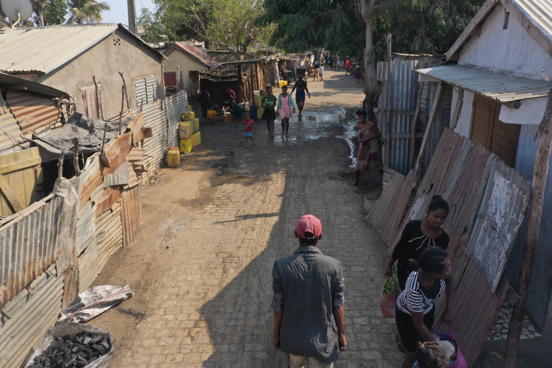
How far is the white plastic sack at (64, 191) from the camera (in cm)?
487.1
